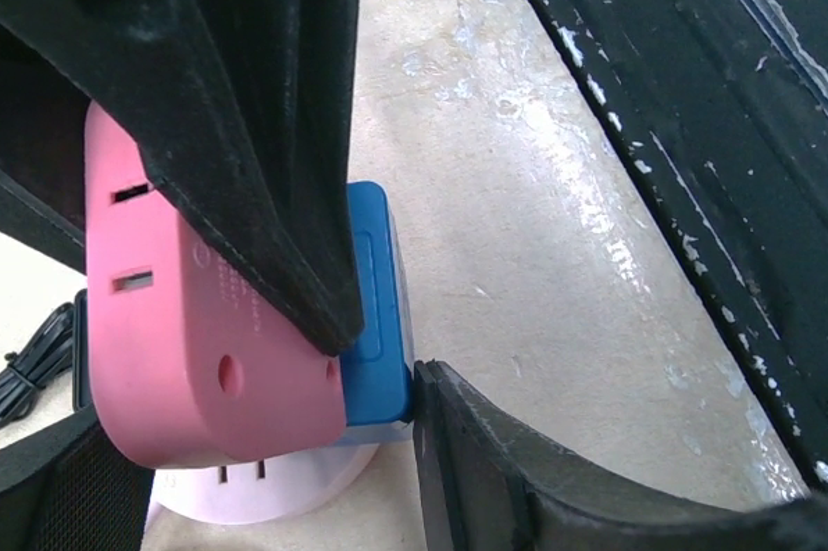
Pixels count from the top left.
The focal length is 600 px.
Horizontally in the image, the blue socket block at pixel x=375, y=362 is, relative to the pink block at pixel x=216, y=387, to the right.
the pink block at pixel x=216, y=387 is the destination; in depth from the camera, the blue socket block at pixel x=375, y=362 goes closer
